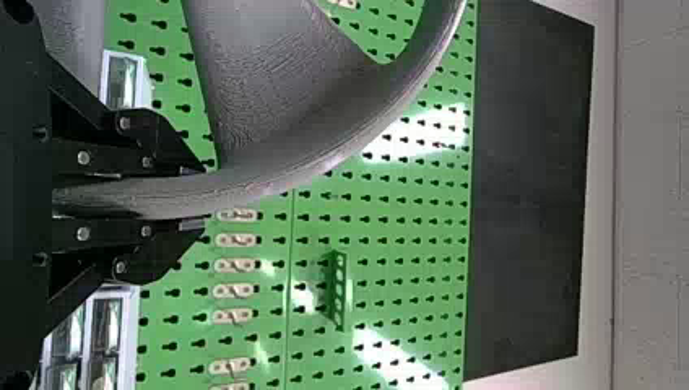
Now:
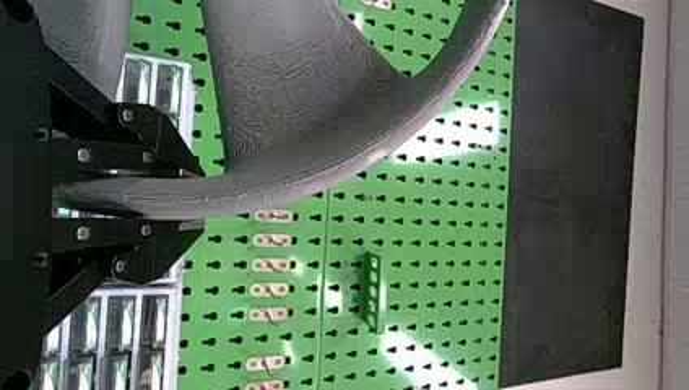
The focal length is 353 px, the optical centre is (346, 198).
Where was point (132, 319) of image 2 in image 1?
[82, 325]
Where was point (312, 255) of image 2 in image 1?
[278, 255]
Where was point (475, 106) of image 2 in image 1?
[438, 106]
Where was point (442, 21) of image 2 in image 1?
[406, 22]
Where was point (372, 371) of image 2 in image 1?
[340, 369]
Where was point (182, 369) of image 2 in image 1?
[141, 376]
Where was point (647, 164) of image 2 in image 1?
[599, 164]
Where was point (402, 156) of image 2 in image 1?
[367, 155]
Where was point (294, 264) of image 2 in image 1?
[259, 263]
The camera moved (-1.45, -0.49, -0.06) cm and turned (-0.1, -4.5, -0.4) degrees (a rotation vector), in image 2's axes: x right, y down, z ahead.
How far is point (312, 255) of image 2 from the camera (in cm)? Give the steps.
In image 1: (278, 255)
Lens distortion: small
Corrected for the turn = (278, 255) rotated by (0.1, 4.5, 0.4) degrees = (306, 253)
Disparity in x = 306 - 312 = -6 px, too small to triangulate
Depth ≈ 73.6 cm
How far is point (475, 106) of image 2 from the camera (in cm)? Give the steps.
In image 1: (438, 106)
Lens distortion: small
Corrected for the turn = (438, 106) rotated by (0.1, 4.5, 0.4) degrees = (469, 104)
Disparity in x = 469 - 475 = -6 px, too small to triangulate
Depth ≈ 88.4 cm
